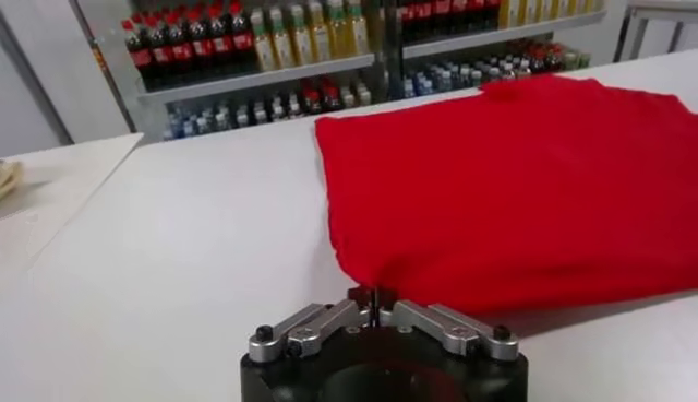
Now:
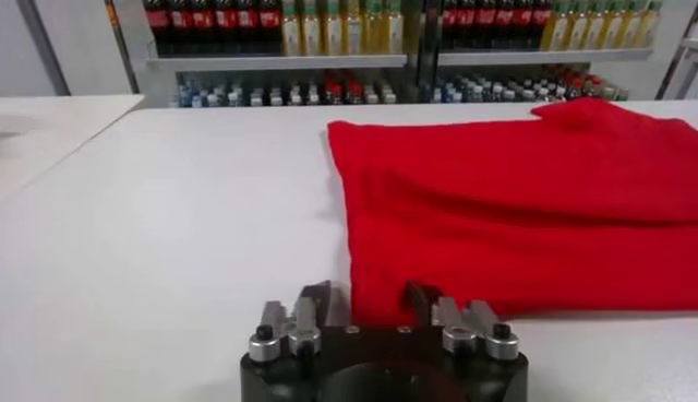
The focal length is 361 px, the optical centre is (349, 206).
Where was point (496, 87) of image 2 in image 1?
[463, 70]
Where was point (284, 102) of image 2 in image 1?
[267, 114]
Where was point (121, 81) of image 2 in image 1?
[117, 119]
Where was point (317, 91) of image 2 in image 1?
[297, 99]
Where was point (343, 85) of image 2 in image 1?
[320, 90]
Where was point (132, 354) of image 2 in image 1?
[167, 316]
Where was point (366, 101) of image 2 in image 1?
[344, 101]
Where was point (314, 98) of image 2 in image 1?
[295, 107]
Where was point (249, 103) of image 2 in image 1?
[236, 120]
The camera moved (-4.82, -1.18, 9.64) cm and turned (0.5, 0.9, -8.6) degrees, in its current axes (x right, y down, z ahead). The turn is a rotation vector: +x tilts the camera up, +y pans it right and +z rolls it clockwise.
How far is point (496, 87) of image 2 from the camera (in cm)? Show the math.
Same point in image 1: (463, 70)
Lens distortion: small
With the camera's turn undone = (463, 70) rotated by (-0.5, -0.9, 8.6) degrees = (475, 92)
Parallax in x = 475 - 496 = -21 px
Pixels from centre = 475 - 349 = 126 px
Depth = (focal length * move right - pixels from centre * move ahead) / parallax = (361 * (-4.82) - 126 * 9.64) / (-21) = (-1740.02 - 1214.64) / (-21) = -2954.66 / (-21) = 140.7 cm
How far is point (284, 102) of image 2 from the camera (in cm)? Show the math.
Same point in image 1: (267, 114)
Lens distortion: small
With the camera's turn undone = (267, 114) rotated by (-0.5, -0.9, 8.6) degrees = (276, 105)
Parallax in x = 276 - 284 = -8 px, too small to triangulate
Estimated depth ~ 135.9 cm
